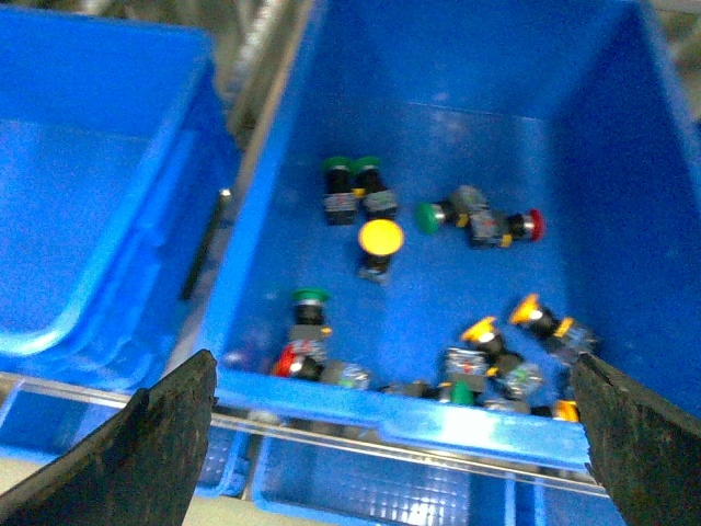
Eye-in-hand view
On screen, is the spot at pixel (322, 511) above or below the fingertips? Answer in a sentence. In the picture, the spot at pixel (322, 511) is below the fingertips.
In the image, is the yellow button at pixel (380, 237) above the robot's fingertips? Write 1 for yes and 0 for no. 1.
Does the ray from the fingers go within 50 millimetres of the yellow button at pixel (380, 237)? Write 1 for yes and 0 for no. 0
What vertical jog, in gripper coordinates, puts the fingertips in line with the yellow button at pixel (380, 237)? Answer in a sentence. In gripper coordinates, the vertical correction needed to align with the yellow button at pixel (380, 237) is 121 millimetres down.
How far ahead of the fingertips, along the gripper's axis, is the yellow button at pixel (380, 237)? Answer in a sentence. Counting only the direction the gripper points, the yellow button at pixel (380, 237) is ahead of the jaw tips by 315 millimetres.
